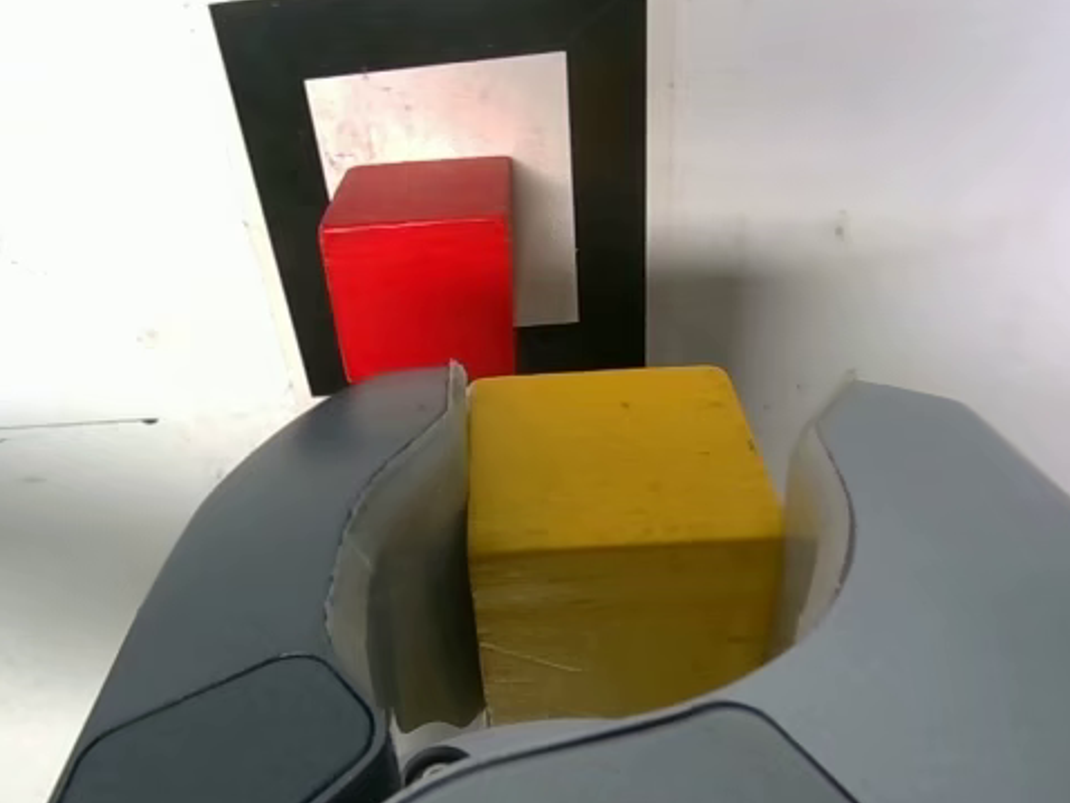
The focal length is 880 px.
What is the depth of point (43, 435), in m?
0.273
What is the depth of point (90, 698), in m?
0.357
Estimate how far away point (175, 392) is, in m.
0.261
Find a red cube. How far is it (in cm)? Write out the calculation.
Location: (415, 233)
Opposite edges: (328, 273), (512, 266)
Size in the image = √((512 − 328)² + (273 − 266)²) = 184 px
Actual size ≈ 3.9 cm
Distance = focal length × actual size ÷ size in the image = 880 × 3.9 ÷ 184 = 18.7 cm
